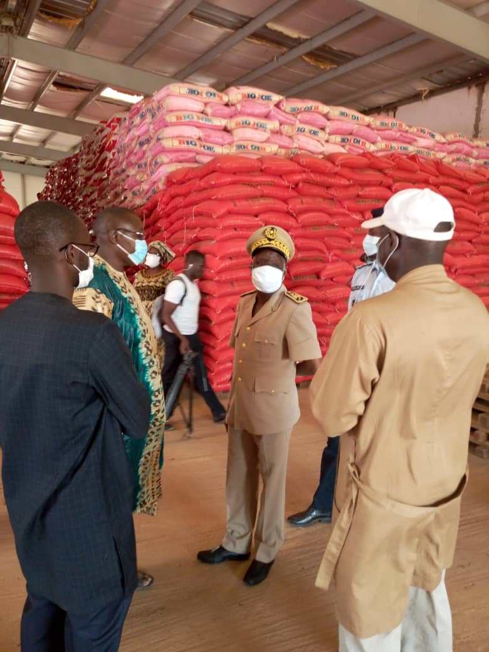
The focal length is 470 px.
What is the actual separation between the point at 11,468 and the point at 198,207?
10.5 ft

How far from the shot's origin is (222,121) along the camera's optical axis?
4.16 m

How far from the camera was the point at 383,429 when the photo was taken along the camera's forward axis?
1.17 metres

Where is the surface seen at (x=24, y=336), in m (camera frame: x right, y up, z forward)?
(-0.47, -0.02, 1.02)

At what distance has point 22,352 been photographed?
1.01 meters

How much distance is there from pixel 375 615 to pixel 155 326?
2809 mm

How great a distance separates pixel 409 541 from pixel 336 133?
422cm

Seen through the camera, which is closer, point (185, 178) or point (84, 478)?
point (84, 478)

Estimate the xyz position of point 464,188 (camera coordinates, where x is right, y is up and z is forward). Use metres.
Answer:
(2.43, 1.52, 5.23)

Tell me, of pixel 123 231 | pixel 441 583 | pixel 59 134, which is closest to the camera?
pixel 441 583

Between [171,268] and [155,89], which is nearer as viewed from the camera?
[171,268]

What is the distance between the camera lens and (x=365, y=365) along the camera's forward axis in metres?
1.11

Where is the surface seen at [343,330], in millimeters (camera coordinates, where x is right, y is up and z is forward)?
(241, -11, 1151)

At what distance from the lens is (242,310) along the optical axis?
2.09m

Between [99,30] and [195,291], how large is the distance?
3.68 m

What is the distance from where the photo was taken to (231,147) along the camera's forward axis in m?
4.18

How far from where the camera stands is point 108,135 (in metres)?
5.58

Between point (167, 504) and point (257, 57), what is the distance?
564cm

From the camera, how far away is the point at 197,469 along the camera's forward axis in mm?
3043

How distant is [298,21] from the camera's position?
16.7 feet

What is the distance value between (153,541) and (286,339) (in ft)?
4.01

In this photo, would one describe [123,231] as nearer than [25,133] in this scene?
Yes

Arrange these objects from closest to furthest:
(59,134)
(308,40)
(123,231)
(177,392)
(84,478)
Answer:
(84,478) → (123,231) → (177,392) → (308,40) → (59,134)
